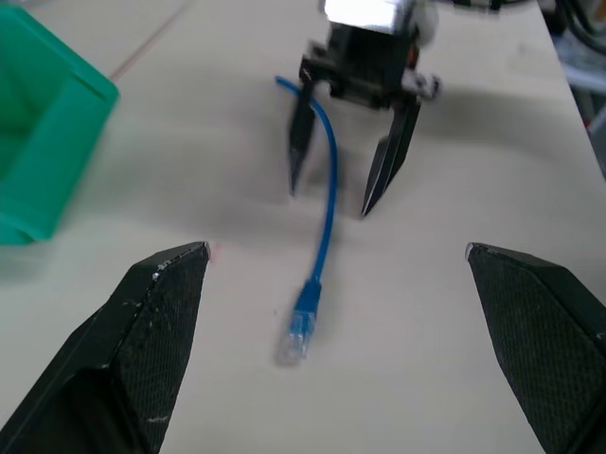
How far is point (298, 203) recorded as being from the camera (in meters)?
0.237

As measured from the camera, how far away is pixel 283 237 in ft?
0.721

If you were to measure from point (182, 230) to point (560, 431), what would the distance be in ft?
0.632

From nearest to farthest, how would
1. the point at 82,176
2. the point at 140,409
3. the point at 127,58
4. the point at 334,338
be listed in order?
the point at 140,409, the point at 334,338, the point at 82,176, the point at 127,58

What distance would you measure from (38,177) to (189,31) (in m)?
0.239

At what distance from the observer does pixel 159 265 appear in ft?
0.246

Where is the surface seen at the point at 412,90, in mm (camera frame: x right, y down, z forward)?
(64, -81, 217)

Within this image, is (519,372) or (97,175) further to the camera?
(97,175)

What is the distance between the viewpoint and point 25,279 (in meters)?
0.188

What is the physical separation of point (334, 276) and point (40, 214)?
150mm

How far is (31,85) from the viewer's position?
224mm

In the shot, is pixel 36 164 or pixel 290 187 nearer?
pixel 36 164

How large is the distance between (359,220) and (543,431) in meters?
0.168

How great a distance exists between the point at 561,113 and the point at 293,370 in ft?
1.087

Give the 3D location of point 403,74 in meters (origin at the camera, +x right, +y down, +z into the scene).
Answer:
(0.056, -0.087, 0.209)

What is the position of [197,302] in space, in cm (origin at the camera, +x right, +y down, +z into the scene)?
(-2.7, 1.9, 9.4)

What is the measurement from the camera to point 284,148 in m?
0.265

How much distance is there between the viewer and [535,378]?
72 millimetres

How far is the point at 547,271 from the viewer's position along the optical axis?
0.075 meters

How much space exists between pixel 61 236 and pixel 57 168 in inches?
1.51

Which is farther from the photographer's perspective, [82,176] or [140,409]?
[82,176]

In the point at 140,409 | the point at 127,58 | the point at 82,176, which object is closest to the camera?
the point at 140,409

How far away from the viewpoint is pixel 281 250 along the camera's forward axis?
0.214m
